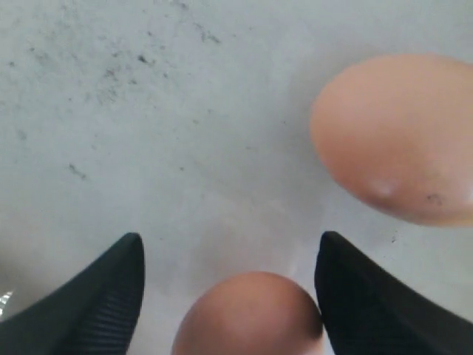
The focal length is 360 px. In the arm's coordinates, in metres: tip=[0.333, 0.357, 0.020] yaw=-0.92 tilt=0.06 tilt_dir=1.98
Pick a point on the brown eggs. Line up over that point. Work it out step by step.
Brown eggs: at (252, 314)
Going straight down, the gripper lands at: (233, 259)
Error right in the picture ≈ 0.006 m
Error up in the picture ≈ -0.002 m
Picture right, in the arm's axes = (cos(yaw), sin(yaw)) = (cos(-0.92), sin(-0.92)) = (0.606, -0.796)
Picture up, in the arm's axes = (-sin(yaw), cos(yaw)) = (0.796, 0.606)
Move = error right × picture right + error up × picture up = 0.006 × (0.606, -0.796) + (-0.002) × (0.796, 0.606) = (0.002, -0.006) m
Target = tip + move = (0.333, 0.357) + (0.002, -0.006) = (0.335, 0.351) m
Distance to move = √(0.002² + (-0.006)²) = 0.006 m
Lined up before moving (within 0.02 m)? 0.006 < 0.02, so yes
